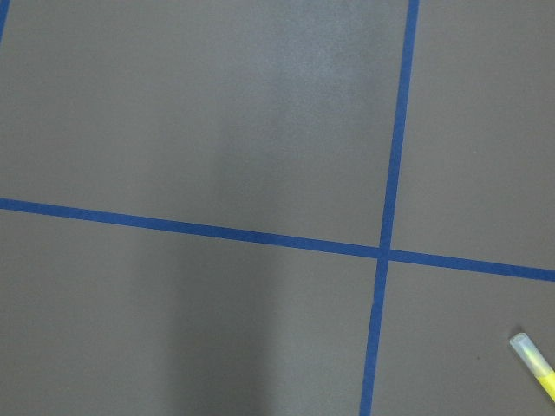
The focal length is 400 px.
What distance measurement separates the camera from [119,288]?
36.6 centimetres

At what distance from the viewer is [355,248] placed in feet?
1.216

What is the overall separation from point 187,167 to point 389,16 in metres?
0.246

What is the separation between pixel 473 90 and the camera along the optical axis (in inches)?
15.16

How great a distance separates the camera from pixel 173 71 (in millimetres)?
385

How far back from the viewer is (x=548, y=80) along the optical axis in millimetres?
386

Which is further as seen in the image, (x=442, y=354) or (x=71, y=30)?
(x=71, y=30)

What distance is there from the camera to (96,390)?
35.8 cm

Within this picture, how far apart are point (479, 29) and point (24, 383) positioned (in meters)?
0.541

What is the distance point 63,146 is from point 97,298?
14.6 centimetres

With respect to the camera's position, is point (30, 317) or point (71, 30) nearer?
point (30, 317)

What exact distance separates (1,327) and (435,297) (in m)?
0.397

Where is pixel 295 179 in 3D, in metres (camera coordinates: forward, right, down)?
(0.376, 0.017, -0.025)

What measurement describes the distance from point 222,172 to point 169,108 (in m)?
0.080

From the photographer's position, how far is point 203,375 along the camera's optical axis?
1.179ft

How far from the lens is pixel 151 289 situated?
36.6 cm

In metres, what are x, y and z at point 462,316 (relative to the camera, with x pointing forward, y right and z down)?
(0.365, 0.169, 0.101)

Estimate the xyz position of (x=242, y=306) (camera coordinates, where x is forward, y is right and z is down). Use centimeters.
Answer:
(36.5, -3.2, 9.1)

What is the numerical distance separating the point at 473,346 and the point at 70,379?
365mm

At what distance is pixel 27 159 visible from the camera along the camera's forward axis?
1.235ft

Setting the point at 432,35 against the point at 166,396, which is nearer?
the point at 166,396
